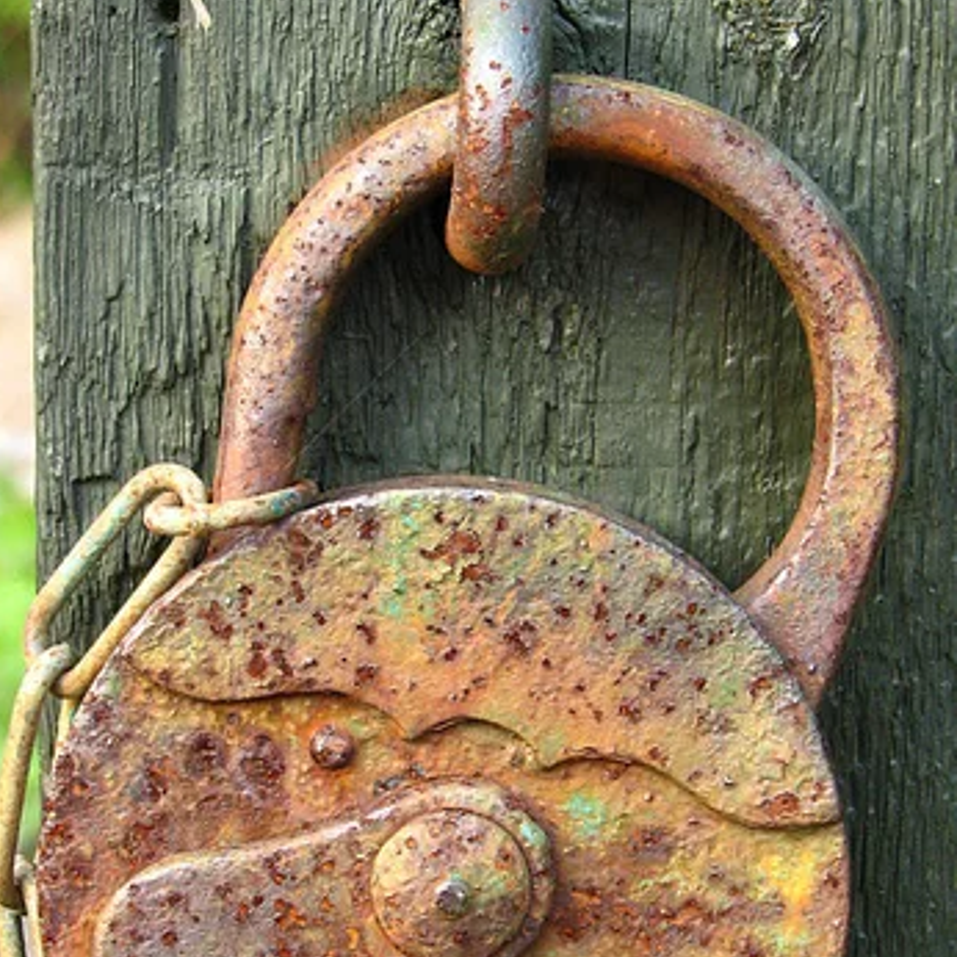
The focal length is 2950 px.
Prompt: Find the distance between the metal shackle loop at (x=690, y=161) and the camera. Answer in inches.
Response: about 9.3 in

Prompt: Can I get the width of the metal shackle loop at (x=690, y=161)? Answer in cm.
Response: about 5.2 cm

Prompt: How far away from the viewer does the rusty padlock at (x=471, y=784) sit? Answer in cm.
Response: about 24.1 cm

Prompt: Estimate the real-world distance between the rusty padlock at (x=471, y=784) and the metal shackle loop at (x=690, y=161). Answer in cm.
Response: about 5.3 cm

